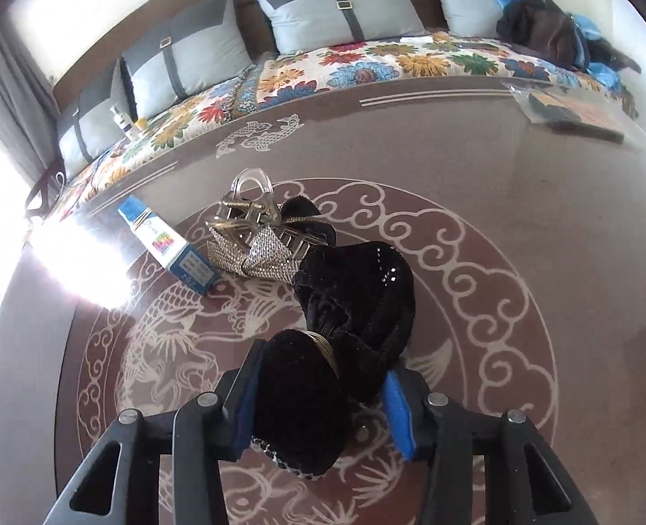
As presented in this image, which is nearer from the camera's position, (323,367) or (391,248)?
(323,367)

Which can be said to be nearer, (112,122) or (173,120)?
(173,120)

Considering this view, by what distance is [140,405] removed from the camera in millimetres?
143

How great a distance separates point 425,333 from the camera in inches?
5.17

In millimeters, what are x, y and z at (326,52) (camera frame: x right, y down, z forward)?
(14, -689, 708)

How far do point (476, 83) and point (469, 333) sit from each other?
1.153 feet

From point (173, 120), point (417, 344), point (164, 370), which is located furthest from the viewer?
point (173, 120)

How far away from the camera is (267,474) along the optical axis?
108 millimetres

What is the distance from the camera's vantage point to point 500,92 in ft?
0.832

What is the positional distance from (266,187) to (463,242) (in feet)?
0.403

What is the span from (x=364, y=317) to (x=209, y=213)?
0.598 feet

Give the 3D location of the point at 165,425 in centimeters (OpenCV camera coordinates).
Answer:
(-5.1, 5.2, 6.6)

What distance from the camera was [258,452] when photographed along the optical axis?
115 mm

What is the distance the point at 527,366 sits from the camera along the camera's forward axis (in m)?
0.105

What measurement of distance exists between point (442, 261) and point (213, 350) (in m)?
0.150

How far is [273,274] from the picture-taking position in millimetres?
161

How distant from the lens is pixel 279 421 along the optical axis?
9.2 cm

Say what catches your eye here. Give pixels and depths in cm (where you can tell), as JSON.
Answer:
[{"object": "cushioned sofa", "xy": [360, 68], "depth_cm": 54.5}, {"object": "black velvet hair bow", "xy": [351, 300], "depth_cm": 11.9}, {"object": "flat packet", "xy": [561, 108]}, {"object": "blue-and-white carton", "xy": [172, 247], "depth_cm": 15.6}]
